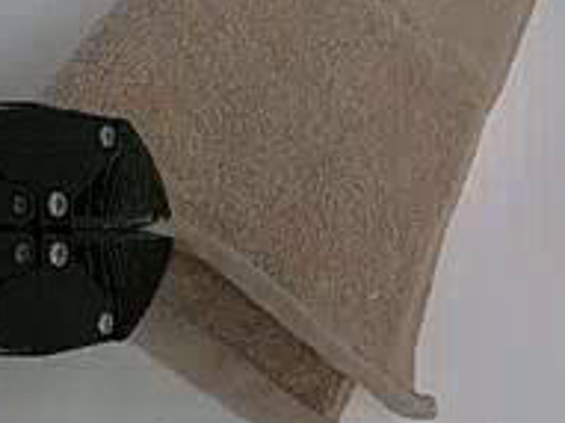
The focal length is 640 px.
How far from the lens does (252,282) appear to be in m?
0.240

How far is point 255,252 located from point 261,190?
2.6cm

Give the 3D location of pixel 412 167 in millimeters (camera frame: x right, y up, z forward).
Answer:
(65, 22, 312)

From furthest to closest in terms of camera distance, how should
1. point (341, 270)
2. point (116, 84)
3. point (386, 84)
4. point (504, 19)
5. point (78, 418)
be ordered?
1. point (504, 19)
2. point (386, 84)
3. point (341, 270)
4. point (116, 84)
5. point (78, 418)

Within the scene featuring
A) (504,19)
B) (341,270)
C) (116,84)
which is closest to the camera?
(116,84)

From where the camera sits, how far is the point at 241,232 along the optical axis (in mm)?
253

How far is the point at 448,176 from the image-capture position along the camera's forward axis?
326 millimetres

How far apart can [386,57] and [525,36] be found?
13.9cm

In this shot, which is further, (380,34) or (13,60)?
(380,34)

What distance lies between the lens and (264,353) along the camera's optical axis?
24.3 cm

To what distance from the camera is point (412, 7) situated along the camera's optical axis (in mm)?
337

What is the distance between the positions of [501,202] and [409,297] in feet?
0.316

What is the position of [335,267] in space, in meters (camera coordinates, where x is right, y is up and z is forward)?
(0.023, -0.024, 0.274)

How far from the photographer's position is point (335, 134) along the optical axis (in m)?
0.291

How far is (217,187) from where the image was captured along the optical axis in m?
0.252

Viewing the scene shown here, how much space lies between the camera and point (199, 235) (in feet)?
0.777

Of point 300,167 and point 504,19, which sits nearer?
point 300,167

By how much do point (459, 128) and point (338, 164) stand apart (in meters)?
0.090

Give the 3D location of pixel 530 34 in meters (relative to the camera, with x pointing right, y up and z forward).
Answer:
(0.164, 0.118, 0.406)

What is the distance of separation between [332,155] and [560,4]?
0.861 ft

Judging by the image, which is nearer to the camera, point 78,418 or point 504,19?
point 78,418

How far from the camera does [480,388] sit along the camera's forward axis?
0.996 feet

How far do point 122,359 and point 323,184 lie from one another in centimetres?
11.2
